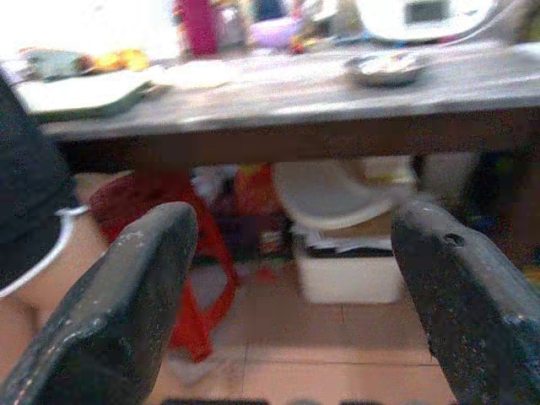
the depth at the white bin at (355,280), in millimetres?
approx. 941 mm
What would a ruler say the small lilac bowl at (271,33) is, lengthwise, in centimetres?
approx. 12.3 cm
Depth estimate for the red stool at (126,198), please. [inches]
approx. 32.2 in
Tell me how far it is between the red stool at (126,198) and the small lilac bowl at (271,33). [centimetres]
approx. 53.7 cm
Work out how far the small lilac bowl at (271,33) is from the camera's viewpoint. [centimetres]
approx. 85.5 cm
